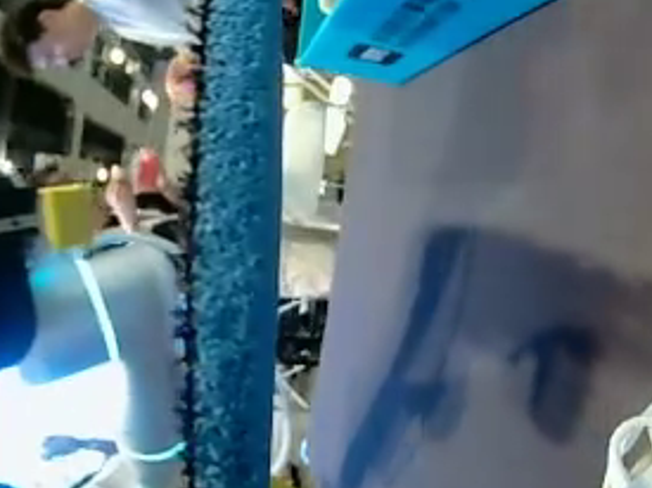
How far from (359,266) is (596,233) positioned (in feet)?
1.646

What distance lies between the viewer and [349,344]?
0.762 meters

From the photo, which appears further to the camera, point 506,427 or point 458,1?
point 458,1

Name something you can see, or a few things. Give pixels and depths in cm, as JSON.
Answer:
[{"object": "insole", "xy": [235, 188], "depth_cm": 5.0}]

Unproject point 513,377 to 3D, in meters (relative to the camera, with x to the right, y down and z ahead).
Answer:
(0.145, 0.097, 0.351)

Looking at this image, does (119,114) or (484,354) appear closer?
(484,354)

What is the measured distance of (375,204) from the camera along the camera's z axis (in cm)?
72.2

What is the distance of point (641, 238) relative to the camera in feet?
0.811

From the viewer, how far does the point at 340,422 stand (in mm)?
753

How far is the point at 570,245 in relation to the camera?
0.312 m

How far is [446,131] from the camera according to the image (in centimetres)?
51.5

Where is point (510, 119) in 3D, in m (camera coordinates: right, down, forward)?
(0.158, -0.107, 0.395)

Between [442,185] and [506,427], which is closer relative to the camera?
[506,427]

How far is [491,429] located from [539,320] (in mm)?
98

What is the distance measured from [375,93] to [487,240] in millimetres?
419

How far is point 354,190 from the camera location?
32.65 inches

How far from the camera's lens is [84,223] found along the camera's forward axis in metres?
0.247

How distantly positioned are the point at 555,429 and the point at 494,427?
7.7 cm
